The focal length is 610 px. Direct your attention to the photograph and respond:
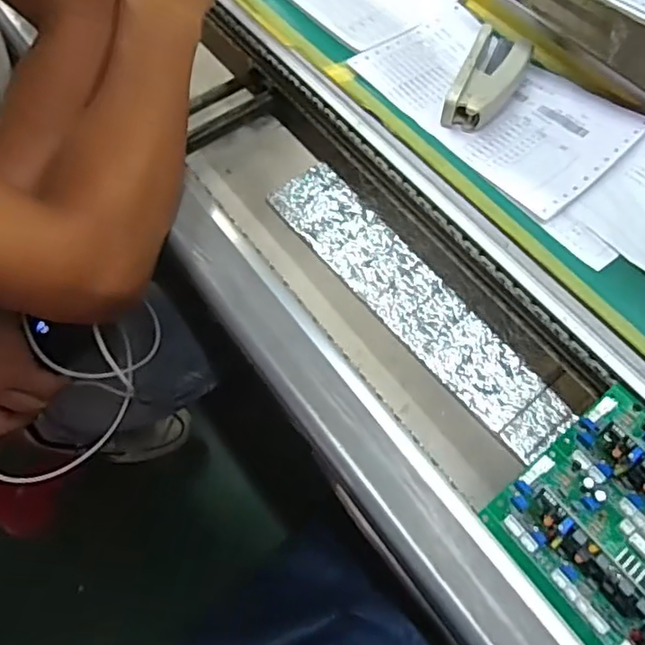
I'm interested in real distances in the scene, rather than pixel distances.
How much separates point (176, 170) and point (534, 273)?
282mm

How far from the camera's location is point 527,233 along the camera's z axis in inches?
17.16

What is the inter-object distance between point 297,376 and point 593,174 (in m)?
0.279

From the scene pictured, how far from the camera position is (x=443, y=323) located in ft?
1.756

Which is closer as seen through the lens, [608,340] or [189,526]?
[608,340]

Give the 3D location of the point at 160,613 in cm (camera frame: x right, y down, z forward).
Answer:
(-26.0, 49.1, 113.5)

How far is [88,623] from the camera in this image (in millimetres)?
1127

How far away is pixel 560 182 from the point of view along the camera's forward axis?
45.2cm

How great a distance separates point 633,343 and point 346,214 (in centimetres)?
30.8

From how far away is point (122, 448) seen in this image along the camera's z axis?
3.496 feet

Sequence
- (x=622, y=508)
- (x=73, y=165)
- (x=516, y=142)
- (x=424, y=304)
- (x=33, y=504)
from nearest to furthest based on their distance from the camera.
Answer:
(x=622, y=508), (x=73, y=165), (x=516, y=142), (x=424, y=304), (x=33, y=504)

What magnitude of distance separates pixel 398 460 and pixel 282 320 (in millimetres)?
126

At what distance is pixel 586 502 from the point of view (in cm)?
35.5

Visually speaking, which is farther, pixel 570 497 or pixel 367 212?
pixel 367 212

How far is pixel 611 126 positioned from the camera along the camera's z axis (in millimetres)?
467

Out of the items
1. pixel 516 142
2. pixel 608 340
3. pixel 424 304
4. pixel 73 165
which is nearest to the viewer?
pixel 608 340

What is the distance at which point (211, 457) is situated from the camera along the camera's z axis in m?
1.166

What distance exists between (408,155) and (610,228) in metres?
0.172

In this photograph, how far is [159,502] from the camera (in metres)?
1.163

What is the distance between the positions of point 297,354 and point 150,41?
267 millimetres

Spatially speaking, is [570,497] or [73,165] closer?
[570,497]

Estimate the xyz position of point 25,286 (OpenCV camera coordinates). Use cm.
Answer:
(-17.7, -2.4, 40.9)

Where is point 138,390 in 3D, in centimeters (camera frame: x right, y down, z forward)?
(-19.2, 7.2, 71.6)
